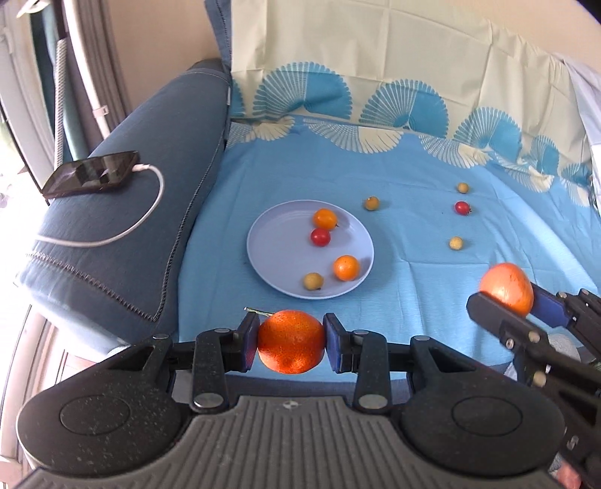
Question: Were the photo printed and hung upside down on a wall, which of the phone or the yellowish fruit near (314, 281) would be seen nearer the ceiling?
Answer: The yellowish fruit.

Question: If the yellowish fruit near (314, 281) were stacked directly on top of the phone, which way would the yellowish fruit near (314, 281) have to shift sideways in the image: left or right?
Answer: Left.

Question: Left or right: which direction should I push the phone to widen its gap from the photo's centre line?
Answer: Left.

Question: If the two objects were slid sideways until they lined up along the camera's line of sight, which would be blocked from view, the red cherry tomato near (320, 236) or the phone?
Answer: The red cherry tomato.

